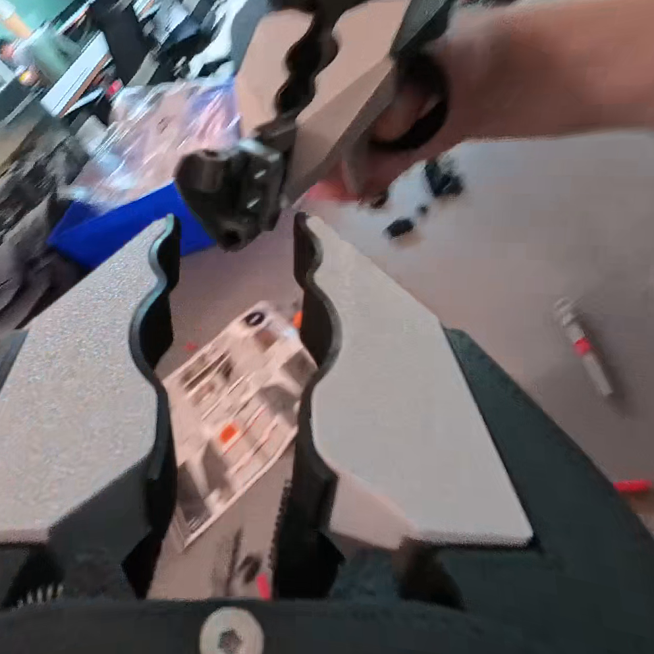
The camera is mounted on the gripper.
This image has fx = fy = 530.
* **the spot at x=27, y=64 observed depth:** 418 centimeters.
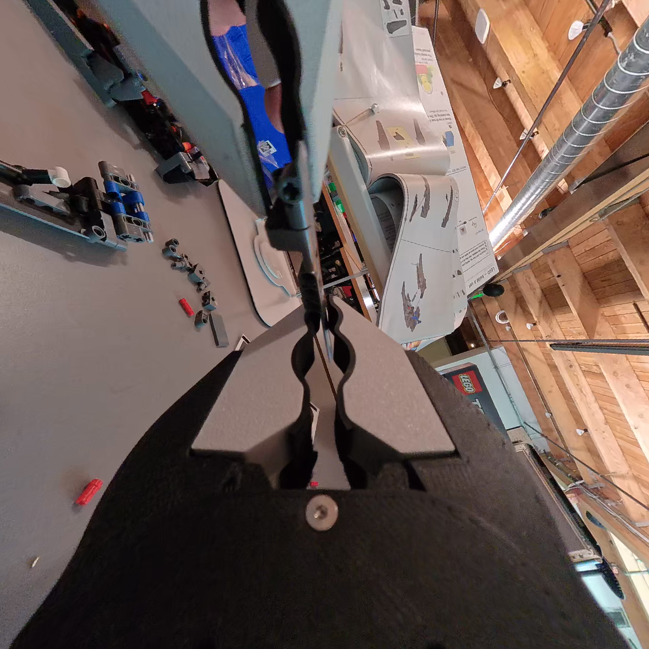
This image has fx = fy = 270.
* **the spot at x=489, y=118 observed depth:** 424 centimeters.
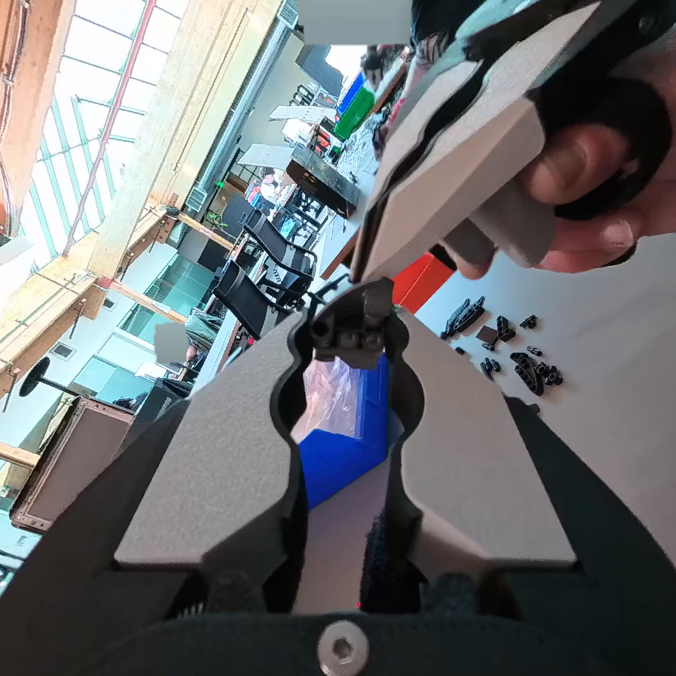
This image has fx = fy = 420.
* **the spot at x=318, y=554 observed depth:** 51 centimeters.
